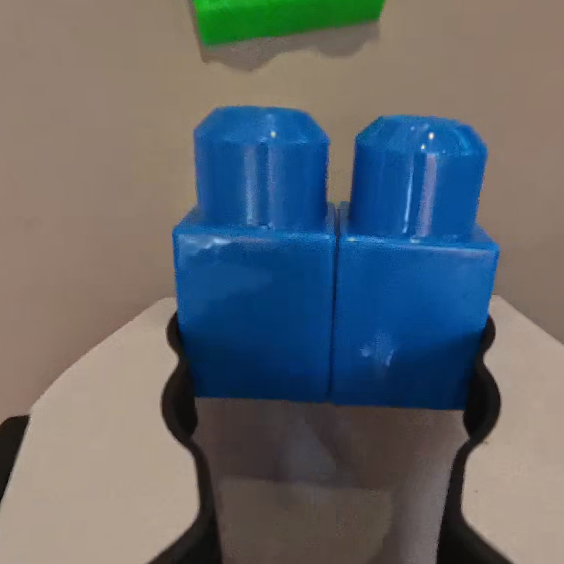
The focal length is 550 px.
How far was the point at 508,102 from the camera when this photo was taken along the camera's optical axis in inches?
7.87

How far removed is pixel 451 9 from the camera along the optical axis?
0.206 m

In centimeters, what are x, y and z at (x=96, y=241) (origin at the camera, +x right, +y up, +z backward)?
(-5.7, 1.1, -18.2)

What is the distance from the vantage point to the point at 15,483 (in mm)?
79

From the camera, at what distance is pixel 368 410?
0.174m

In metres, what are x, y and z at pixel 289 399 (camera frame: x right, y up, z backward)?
(0.002, -0.027, -0.118)

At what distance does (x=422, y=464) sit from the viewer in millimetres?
171

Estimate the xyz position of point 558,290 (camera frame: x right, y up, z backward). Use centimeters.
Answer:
(10.0, -0.4, -18.6)

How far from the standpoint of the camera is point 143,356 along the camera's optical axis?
0.343 ft

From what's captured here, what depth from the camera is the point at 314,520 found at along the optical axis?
0.544 feet

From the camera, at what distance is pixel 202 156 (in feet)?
0.351

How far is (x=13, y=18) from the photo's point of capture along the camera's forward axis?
0.196 m
